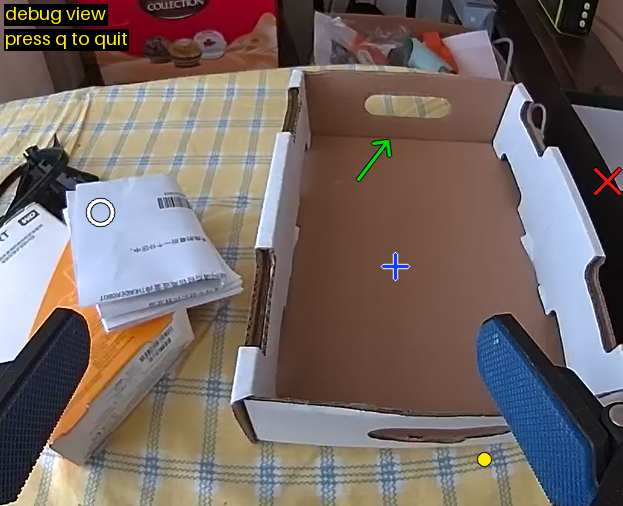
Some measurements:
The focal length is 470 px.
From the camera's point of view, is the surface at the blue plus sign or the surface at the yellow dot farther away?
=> The surface at the blue plus sign.
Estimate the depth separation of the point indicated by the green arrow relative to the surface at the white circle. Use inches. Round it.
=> 4 inches.
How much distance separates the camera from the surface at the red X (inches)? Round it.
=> 12 inches.
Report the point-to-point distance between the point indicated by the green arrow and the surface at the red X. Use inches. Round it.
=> 7 inches.
